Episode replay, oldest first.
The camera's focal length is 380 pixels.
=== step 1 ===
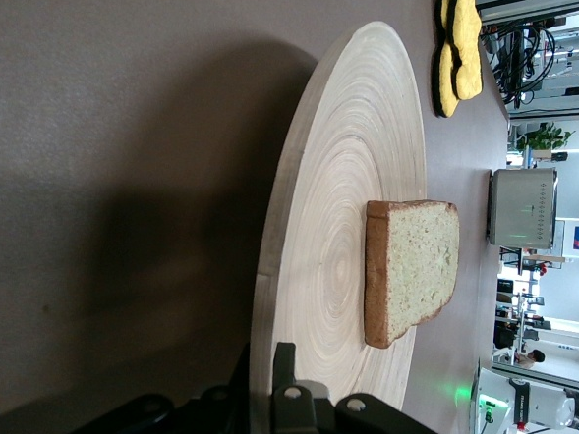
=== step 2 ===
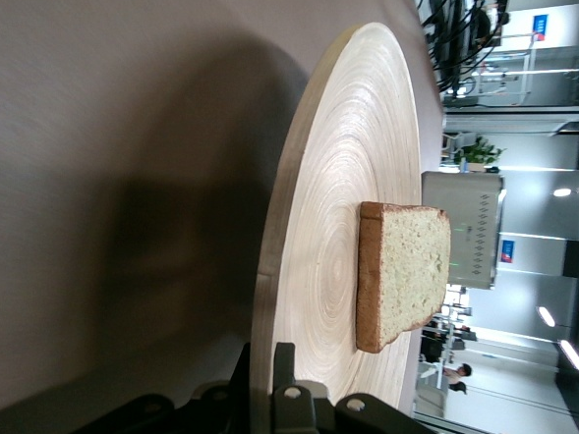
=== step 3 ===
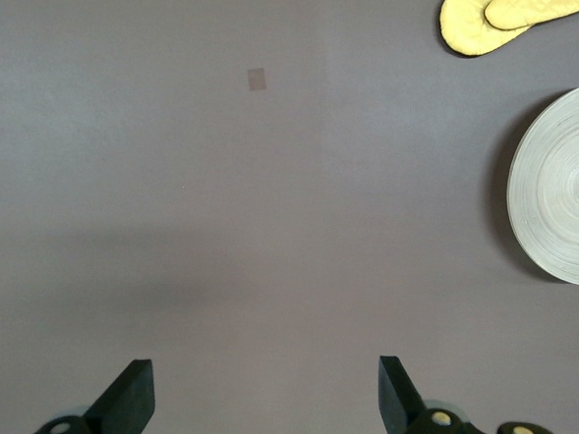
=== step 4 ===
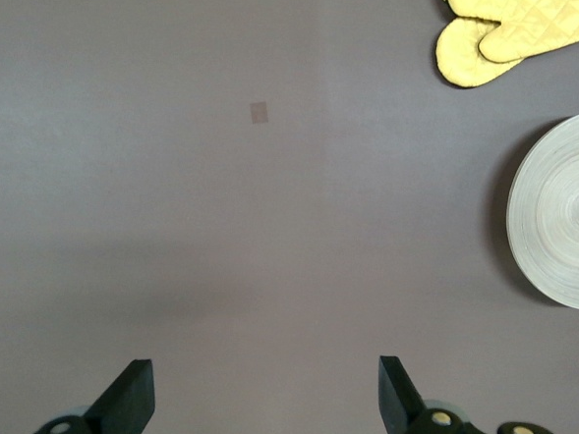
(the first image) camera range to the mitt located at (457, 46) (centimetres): 52.6
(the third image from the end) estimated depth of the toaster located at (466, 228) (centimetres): 77.5
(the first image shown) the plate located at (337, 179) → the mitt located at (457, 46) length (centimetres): 40.7
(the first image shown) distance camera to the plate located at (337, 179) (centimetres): 24.4
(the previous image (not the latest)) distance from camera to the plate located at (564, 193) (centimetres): 56.2
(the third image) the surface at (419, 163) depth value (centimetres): 56.8
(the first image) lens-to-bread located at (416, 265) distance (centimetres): 31.4
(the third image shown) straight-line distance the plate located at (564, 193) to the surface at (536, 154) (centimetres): 8.2
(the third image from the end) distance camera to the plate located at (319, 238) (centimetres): 23.3
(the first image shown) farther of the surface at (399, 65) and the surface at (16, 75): surface at (399, 65)
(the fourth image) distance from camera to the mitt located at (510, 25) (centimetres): 52.8
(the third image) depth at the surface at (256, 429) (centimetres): 62.6
